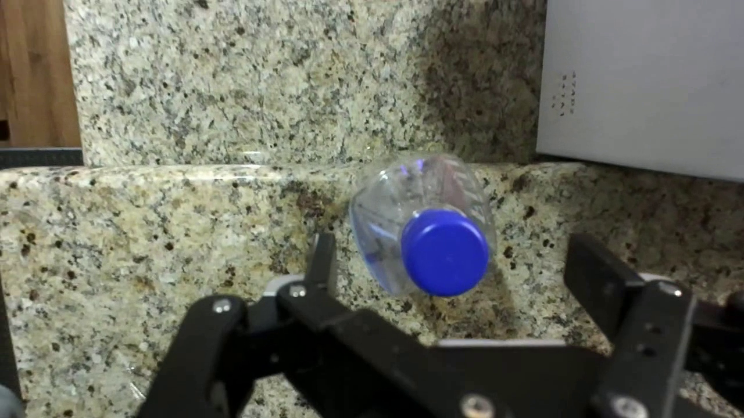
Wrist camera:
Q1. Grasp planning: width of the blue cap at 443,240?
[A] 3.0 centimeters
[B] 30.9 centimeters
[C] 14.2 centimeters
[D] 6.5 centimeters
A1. A

